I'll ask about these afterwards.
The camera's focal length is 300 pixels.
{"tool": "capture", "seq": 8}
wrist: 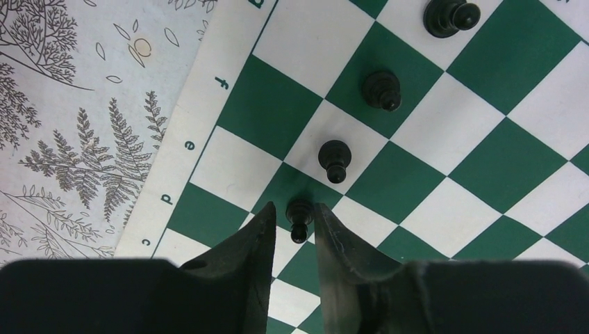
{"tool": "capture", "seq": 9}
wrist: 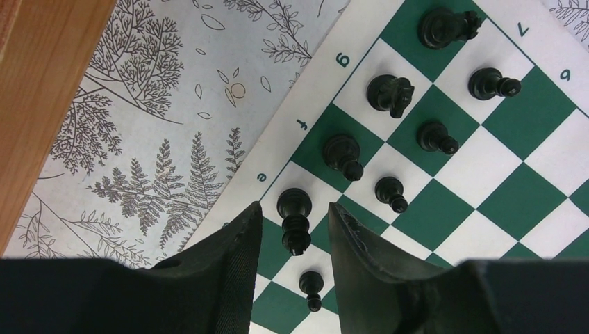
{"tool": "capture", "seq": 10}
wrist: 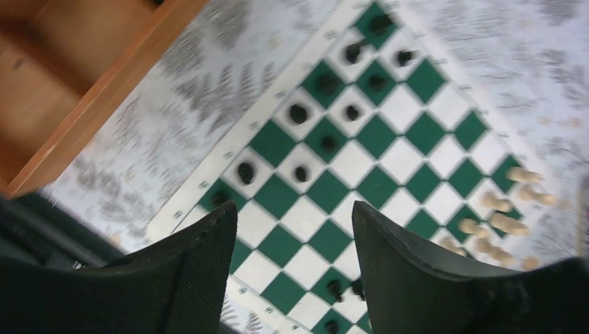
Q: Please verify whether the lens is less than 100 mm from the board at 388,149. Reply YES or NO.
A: NO
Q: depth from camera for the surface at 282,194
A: ~299 mm
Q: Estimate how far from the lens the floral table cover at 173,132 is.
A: ~274 mm
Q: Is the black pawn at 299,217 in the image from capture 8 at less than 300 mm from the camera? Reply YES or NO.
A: YES
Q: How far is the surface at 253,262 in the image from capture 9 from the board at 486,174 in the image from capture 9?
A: ~141 mm
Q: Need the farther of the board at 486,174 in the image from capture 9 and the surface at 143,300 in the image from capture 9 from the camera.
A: the board at 486,174 in the image from capture 9
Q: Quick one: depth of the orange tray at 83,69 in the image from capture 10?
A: ~252 mm
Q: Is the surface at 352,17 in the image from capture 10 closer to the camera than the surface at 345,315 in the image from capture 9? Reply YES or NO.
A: NO
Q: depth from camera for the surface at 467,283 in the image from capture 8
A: ~32 mm
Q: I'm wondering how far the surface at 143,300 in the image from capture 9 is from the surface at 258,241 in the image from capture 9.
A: ~88 mm
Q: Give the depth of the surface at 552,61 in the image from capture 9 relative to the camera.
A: ~150 mm
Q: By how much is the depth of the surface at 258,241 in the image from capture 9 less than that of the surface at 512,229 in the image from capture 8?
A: 36 mm
